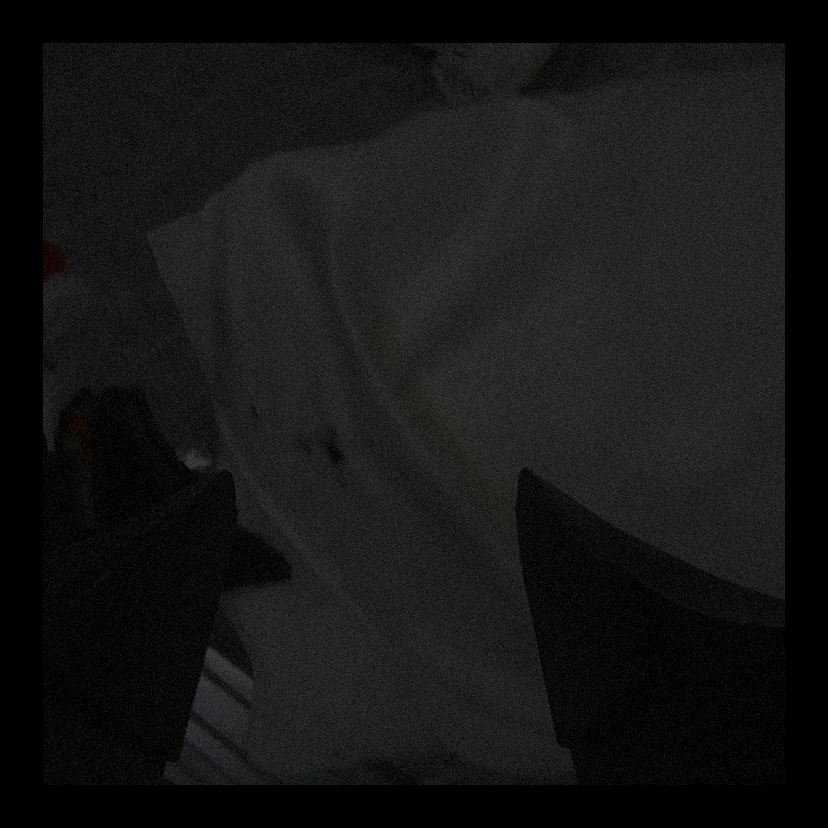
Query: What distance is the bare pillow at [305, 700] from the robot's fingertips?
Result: Approx. 19.0 centimeters.
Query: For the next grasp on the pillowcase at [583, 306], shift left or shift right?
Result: Right.
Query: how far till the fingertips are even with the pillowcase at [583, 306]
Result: Approx. 9.8 centimeters.
